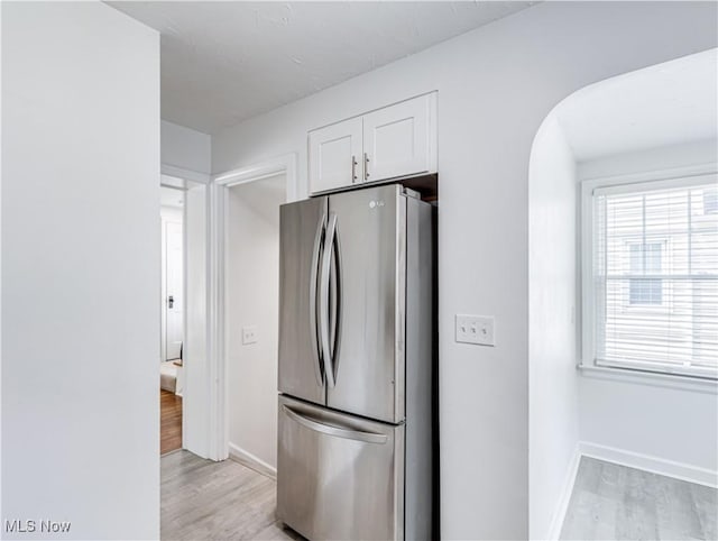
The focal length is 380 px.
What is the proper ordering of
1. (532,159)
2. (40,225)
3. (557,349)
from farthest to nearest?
1. (557,349)
2. (532,159)
3. (40,225)

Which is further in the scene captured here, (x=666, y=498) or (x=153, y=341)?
(x=666, y=498)

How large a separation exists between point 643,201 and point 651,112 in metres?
0.96

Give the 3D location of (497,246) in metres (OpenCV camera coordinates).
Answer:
(0.59, -0.10, 1.62)

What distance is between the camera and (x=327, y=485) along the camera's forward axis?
183 centimetres

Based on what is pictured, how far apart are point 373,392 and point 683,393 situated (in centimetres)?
254

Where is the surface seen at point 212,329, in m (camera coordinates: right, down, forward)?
(-1.08, 0.44, 2.84)

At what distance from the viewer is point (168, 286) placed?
19.0 feet

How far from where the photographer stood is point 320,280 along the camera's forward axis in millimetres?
1833

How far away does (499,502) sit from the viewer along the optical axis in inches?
62.5

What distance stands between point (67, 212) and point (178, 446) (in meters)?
2.44

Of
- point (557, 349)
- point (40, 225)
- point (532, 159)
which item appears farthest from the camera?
point (557, 349)

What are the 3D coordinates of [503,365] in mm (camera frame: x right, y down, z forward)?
(602, 396, 1602)

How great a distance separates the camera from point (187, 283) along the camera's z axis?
3.04 m

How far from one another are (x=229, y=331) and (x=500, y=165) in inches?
87.7

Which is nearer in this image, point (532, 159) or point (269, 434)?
point (532, 159)

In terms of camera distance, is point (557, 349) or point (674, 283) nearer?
point (557, 349)

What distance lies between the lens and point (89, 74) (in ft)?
4.70

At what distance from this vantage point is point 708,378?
8.79 feet

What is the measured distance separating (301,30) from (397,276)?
1154 millimetres

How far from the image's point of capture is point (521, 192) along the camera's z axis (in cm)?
157

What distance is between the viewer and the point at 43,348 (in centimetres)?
130

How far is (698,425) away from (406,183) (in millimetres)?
2723
